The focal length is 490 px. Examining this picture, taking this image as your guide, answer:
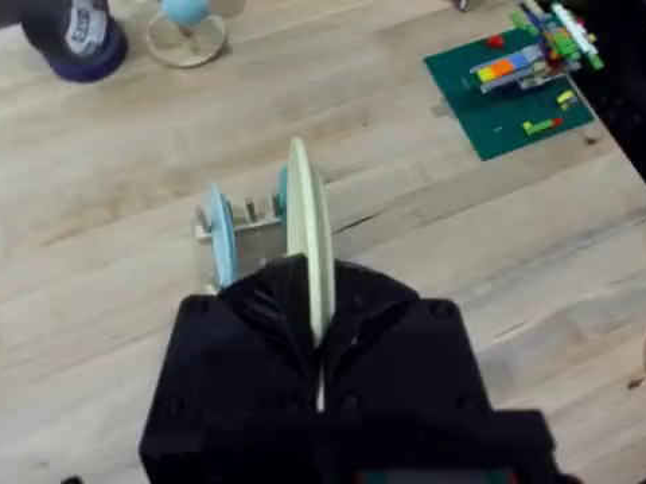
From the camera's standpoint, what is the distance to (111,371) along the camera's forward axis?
1.607 ft

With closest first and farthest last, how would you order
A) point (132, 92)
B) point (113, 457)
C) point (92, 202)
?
point (113, 457) < point (92, 202) < point (132, 92)

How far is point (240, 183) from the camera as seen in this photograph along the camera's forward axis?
566 mm

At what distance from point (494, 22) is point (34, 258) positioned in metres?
0.645

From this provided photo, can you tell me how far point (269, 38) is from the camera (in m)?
0.639

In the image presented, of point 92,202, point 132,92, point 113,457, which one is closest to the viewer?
point 113,457

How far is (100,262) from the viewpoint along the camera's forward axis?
1.727 ft

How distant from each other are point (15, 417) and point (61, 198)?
232 millimetres

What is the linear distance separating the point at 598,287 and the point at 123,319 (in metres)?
0.512

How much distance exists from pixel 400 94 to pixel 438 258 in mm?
219

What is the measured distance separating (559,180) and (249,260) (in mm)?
376

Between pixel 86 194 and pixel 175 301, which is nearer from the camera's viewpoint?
pixel 175 301

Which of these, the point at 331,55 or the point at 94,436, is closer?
the point at 94,436

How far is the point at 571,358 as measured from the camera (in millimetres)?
519

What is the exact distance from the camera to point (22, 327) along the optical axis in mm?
499

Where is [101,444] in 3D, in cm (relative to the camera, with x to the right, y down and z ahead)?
(-21.1, 19.3, 46.7)

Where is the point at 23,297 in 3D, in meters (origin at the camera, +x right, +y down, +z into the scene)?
(-0.313, 0.059, 0.509)

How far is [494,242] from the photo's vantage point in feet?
1.831

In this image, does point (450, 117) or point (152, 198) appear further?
point (450, 117)

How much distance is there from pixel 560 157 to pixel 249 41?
1.367ft

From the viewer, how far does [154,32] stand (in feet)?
2.042

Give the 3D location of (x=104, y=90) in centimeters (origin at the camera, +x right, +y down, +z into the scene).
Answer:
(-27.0, -18.7, 59.9)

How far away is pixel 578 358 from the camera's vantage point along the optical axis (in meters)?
0.519
